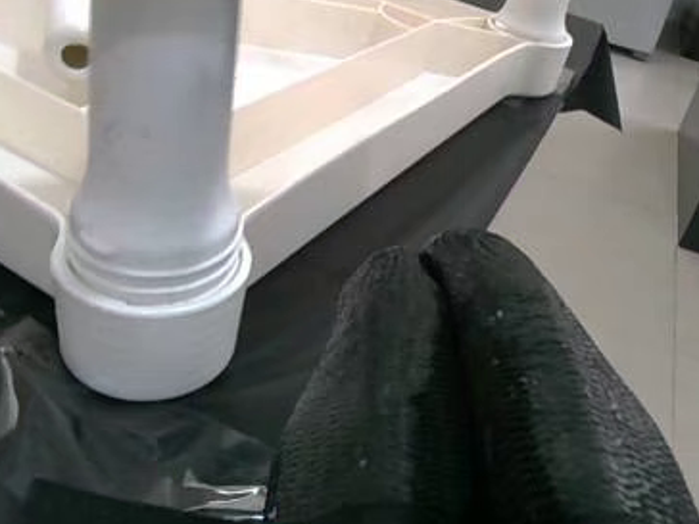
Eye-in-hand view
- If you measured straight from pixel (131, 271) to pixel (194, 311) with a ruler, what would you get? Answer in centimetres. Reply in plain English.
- I'd say 2.0 centimeters.
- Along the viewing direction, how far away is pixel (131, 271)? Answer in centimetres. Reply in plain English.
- Roughly 21.4 centimeters.
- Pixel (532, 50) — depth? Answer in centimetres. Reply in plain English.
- I'd say 44.9 centimeters.
